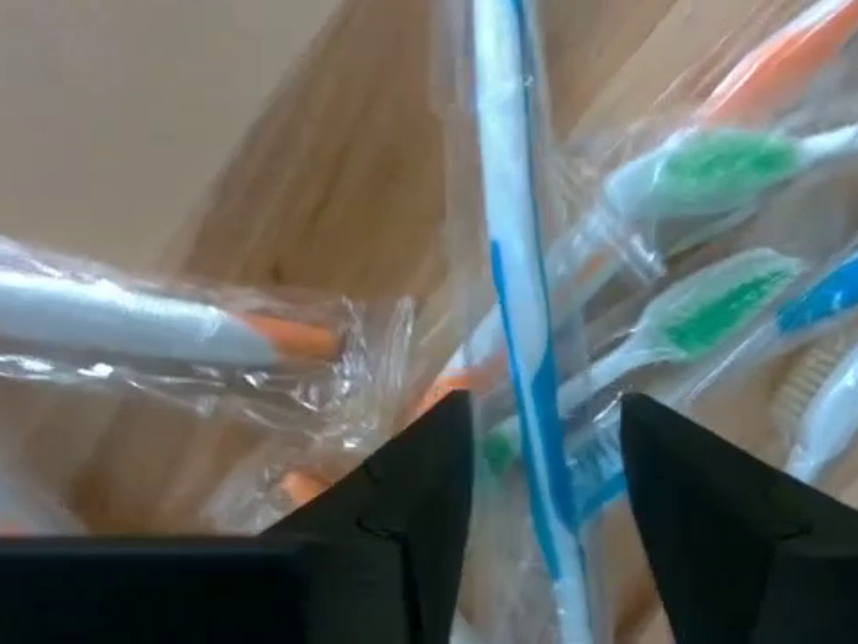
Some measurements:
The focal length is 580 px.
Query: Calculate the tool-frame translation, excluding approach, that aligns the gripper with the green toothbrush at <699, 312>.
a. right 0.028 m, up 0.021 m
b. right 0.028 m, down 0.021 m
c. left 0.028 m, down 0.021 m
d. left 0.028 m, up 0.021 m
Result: a
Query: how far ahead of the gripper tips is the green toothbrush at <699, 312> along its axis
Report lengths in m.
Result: 0.006 m
